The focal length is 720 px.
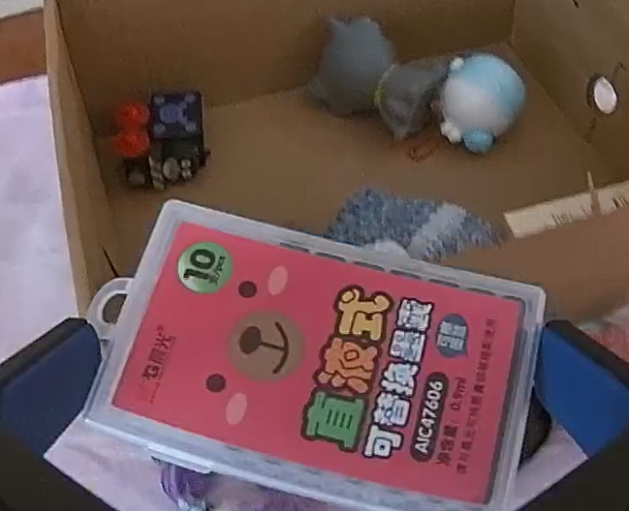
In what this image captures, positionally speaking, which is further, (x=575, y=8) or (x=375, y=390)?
(x=575, y=8)

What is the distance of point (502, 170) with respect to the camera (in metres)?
0.393

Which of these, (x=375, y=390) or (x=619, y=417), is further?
(x=375, y=390)

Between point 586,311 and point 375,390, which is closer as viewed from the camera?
point 375,390

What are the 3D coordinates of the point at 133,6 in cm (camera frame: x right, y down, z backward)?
(-9.5, -12.7, -35.1)

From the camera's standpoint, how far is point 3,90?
0.432 m

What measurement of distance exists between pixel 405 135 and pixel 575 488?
1.085 feet

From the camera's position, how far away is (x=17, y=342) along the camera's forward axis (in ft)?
1.083

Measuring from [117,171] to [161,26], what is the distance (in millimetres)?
85

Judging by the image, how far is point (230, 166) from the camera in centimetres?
39.7

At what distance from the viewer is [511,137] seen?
1.339ft

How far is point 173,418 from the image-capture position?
13.6 cm

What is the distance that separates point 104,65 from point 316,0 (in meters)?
0.124

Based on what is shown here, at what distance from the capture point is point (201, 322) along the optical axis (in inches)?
5.68

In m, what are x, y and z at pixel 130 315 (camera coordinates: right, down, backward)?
(-0.038, 0.013, -0.145)

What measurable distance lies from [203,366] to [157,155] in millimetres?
250

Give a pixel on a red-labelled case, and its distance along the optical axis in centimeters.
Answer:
(321, 362), 14.0 centimeters

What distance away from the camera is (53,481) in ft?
0.236
